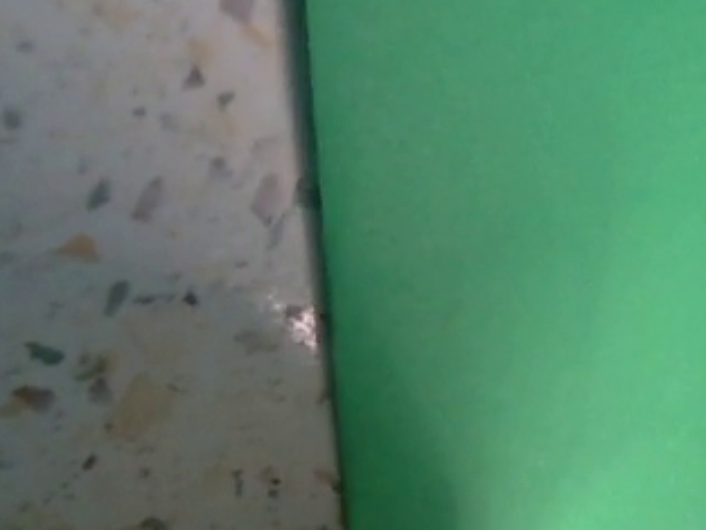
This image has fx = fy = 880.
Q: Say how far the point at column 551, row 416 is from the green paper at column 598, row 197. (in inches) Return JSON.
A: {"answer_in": 1.0}
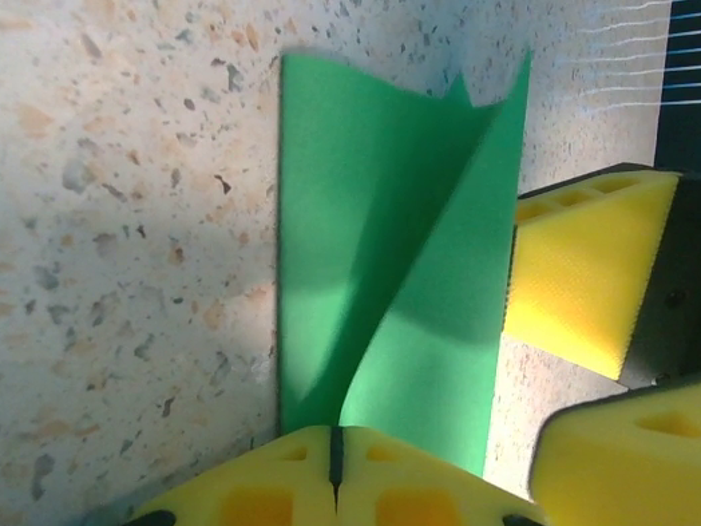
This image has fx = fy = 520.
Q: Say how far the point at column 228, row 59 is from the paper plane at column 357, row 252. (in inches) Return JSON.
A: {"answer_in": 1.6}
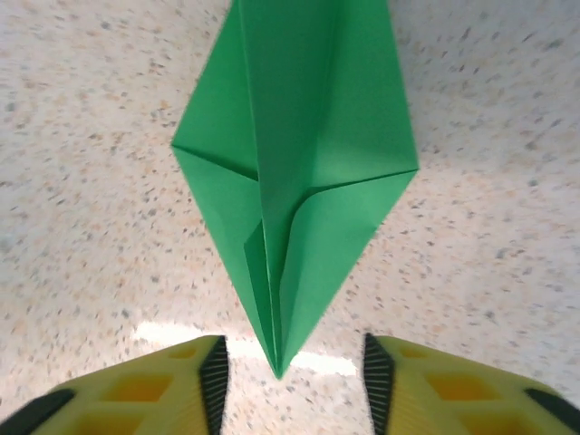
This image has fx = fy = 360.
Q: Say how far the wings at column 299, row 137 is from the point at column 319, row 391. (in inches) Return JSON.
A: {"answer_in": 5.3}
